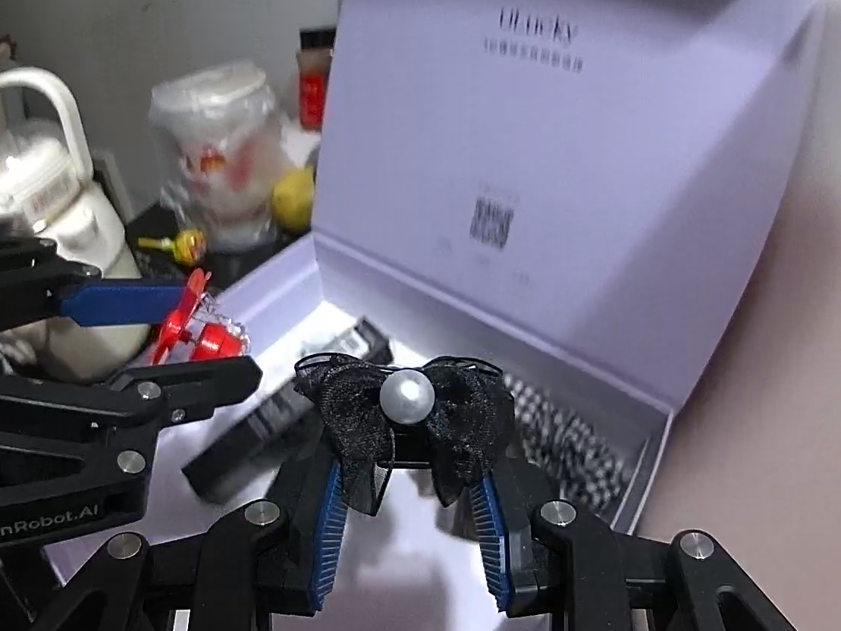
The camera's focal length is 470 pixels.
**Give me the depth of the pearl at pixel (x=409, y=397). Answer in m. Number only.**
0.092

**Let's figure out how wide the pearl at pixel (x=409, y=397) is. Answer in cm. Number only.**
1.1

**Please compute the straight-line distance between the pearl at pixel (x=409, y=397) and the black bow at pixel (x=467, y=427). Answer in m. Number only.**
0.014

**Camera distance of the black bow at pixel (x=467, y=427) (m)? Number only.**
0.094

